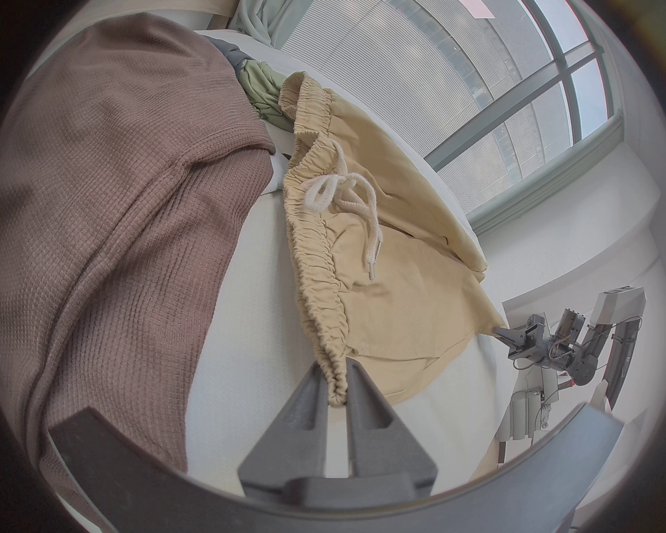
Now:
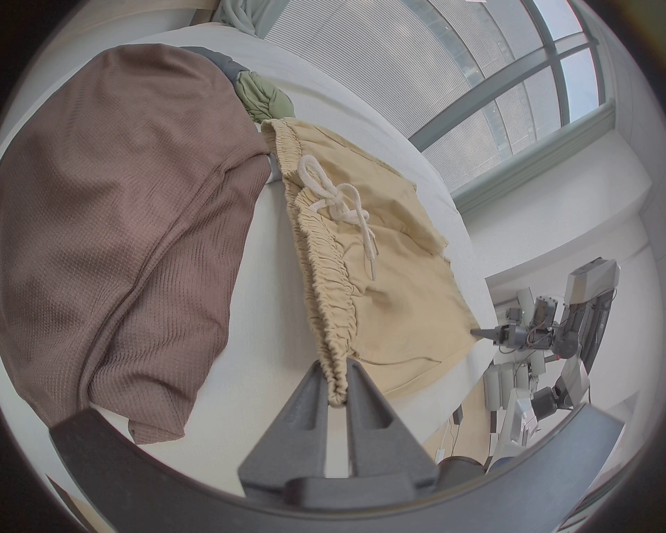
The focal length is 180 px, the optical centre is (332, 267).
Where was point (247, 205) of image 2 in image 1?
[226, 225]
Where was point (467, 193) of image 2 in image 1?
[479, 216]
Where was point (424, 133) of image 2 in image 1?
[436, 156]
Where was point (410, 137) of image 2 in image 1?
[423, 157]
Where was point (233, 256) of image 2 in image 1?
[193, 321]
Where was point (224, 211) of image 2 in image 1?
[183, 236]
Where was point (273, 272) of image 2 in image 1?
[266, 347]
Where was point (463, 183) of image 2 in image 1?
[474, 207]
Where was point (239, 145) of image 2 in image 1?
[223, 130]
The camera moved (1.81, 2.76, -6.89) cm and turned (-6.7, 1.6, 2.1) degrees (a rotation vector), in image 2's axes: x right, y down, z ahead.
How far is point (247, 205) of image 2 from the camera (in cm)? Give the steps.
In image 1: (226, 225)
Lens distortion: too large to triangulate
Depth by eye ≈ 15.0 cm
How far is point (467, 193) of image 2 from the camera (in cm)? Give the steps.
In image 1: (479, 216)
Lens distortion: too large to triangulate
Depth by eye ≈ 145.4 cm
